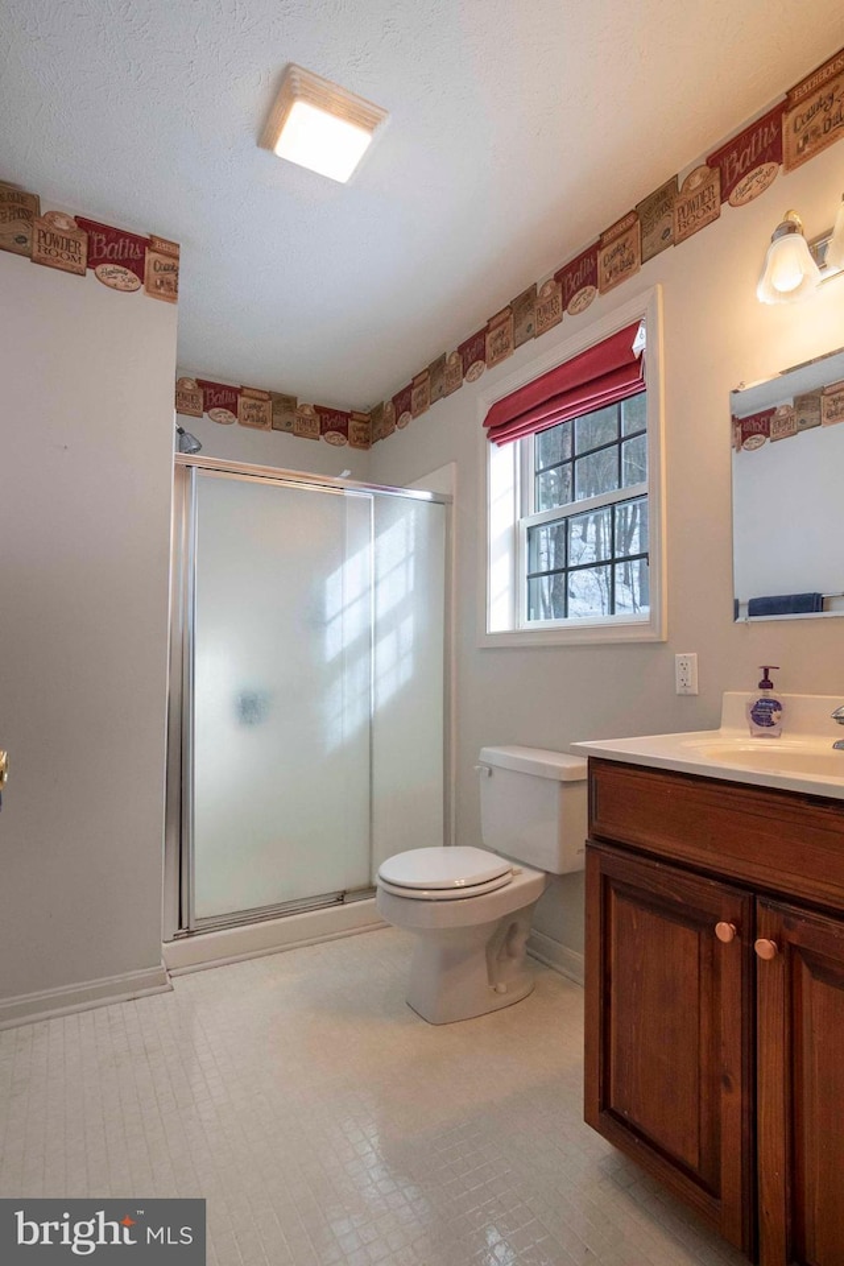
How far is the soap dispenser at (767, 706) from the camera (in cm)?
151.2
